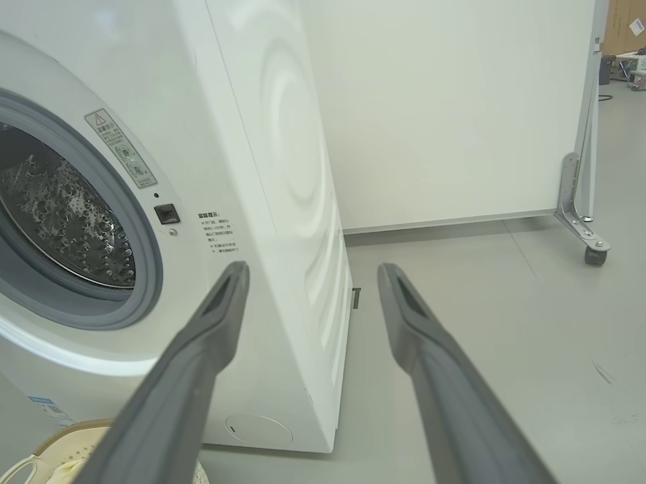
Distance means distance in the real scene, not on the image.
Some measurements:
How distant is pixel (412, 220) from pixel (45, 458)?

92.0 cm

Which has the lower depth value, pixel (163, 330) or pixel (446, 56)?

pixel (163, 330)

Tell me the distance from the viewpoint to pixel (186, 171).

27.7 cm

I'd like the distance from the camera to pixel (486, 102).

78.8 cm

